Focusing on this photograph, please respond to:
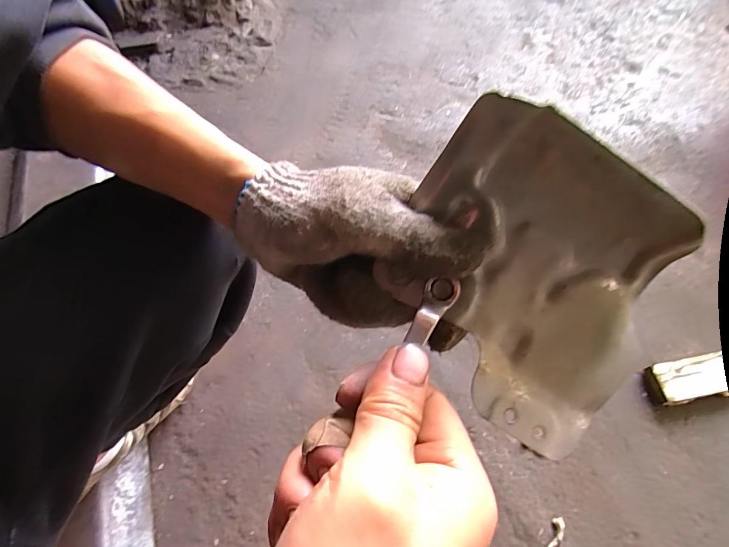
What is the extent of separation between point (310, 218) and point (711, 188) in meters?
0.99

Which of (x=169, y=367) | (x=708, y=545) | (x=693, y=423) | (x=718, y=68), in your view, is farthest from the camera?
(x=718, y=68)

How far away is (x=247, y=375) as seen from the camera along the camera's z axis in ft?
2.03

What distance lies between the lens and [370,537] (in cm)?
10.4

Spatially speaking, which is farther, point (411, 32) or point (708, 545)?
point (411, 32)

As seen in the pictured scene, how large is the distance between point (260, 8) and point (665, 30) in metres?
1.11

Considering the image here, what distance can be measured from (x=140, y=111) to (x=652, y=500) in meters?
0.75

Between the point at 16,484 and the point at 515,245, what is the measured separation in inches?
15.14

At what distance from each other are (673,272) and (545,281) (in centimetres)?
71.5

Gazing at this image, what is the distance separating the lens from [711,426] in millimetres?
593

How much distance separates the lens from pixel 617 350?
0.18 meters

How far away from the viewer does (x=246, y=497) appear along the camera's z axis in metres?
0.54

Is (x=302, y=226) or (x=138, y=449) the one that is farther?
(x=138, y=449)

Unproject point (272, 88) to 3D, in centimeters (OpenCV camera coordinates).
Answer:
(-23.1, -46.4, 97.5)

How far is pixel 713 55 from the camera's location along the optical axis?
102.4 cm

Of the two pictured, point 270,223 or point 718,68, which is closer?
point 270,223

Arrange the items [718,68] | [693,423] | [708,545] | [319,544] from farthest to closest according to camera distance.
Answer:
[718,68] → [693,423] → [708,545] → [319,544]

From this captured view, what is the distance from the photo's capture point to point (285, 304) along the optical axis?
676mm

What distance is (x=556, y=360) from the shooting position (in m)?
0.18

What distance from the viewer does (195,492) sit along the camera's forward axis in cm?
54.6

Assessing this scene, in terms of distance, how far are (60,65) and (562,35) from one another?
1.22m

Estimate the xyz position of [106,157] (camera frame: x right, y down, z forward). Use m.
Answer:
(-0.159, -0.072, 0.240)

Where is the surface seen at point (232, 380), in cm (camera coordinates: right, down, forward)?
(-20.9, 16.9, 61.6)
